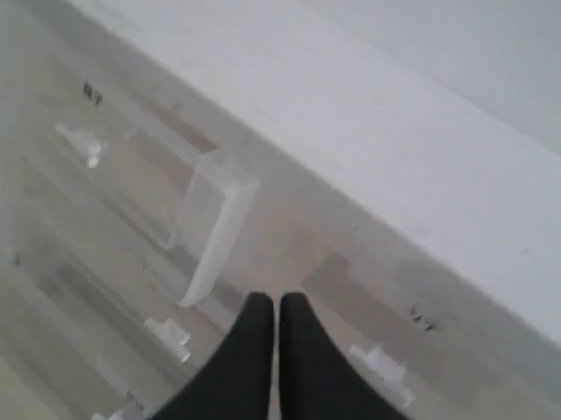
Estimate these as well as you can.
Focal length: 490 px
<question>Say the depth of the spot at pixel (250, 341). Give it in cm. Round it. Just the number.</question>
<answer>9</answer>
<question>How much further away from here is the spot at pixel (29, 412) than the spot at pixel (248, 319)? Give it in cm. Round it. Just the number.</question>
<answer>19</answer>
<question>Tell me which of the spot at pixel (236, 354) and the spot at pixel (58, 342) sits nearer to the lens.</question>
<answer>spot at pixel (236, 354)</answer>
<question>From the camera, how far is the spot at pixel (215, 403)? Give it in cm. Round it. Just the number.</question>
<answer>7</answer>
